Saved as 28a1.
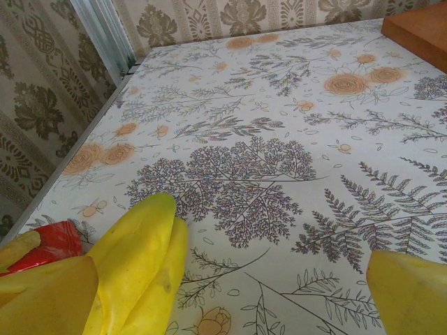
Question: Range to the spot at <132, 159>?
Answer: The depth is 0.261 meters.

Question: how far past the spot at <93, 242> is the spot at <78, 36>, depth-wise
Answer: The spot at <78, 36> sits 0.192 meters further back.

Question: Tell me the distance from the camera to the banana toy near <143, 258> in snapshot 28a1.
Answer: I'd estimate 0.131 meters.

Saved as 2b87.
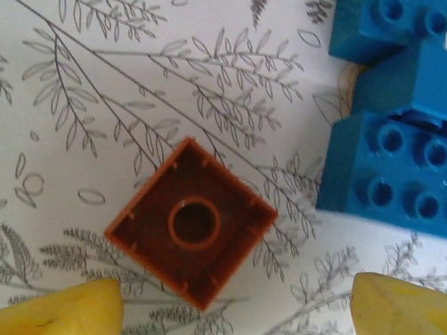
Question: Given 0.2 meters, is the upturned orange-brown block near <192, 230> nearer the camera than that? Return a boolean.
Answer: True

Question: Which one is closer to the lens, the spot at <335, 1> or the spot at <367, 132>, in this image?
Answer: Should be the spot at <367, 132>.

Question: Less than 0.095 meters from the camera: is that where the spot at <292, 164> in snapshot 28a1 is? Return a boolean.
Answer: False

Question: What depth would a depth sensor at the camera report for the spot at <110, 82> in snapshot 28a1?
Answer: Estimated at 0.463 meters.

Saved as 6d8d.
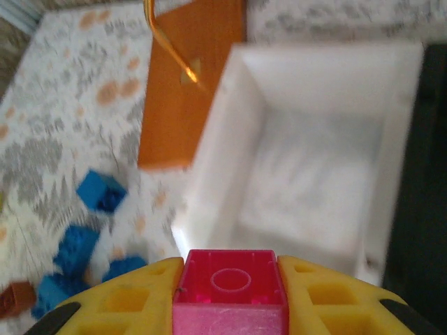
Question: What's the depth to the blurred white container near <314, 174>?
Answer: Estimated at 0.228 meters.

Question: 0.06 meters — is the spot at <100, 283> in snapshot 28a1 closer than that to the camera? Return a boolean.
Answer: False

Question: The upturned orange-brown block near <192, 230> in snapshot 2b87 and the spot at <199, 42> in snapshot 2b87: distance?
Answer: Somewhere around 0.061 meters.

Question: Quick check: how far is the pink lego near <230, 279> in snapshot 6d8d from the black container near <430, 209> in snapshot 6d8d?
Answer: I get 0.175 meters.

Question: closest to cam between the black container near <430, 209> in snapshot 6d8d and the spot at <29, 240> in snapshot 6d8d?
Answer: Going with the black container near <430, 209> in snapshot 6d8d.

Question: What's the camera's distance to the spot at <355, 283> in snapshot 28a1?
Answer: Roughly 0.150 meters.

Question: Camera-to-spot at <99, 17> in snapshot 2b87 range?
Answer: Estimated at 0.108 meters.

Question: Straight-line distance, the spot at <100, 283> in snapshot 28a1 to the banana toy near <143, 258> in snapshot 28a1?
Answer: Around 0.022 meters.

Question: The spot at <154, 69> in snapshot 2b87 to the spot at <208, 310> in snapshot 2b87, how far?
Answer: It comes to 0.078 meters.

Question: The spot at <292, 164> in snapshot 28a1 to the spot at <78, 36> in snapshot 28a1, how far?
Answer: That's roughly 0.376 meters.

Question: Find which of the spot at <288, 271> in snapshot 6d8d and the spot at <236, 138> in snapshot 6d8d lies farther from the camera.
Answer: The spot at <236, 138> in snapshot 6d8d sits farther back.

